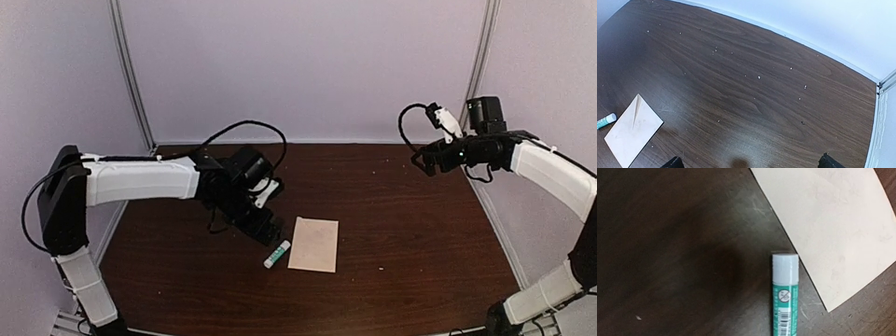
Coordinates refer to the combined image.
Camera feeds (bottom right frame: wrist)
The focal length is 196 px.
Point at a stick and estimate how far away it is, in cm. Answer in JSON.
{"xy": [785, 310], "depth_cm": 14.4}
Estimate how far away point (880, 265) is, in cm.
16.4
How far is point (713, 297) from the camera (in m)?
0.155
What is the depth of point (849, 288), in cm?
16.2
